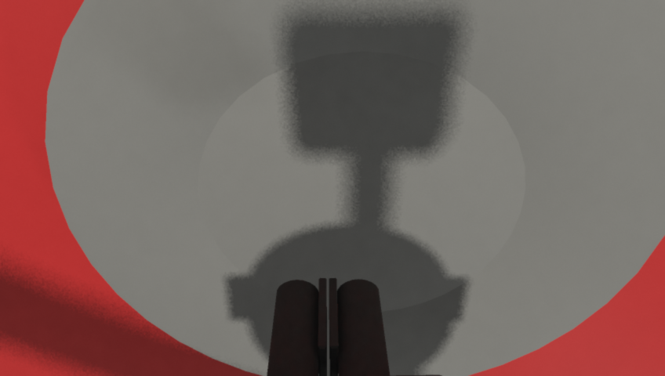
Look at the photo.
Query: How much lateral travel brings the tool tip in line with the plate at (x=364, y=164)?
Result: Roughly 0.013 meters to the right.
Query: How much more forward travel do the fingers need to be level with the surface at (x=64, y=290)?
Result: Approximately 0.051 meters.
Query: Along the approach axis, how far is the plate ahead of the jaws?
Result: That'd be 0.040 meters.
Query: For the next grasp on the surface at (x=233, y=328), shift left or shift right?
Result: Pretty sure it's left.
